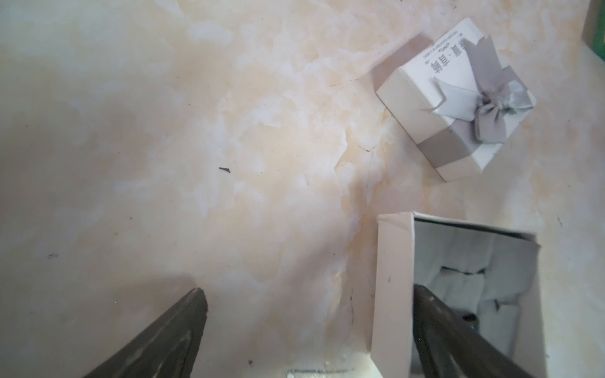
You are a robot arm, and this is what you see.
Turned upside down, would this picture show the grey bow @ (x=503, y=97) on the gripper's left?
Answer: Yes
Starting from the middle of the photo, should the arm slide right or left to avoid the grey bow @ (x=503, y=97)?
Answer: Left
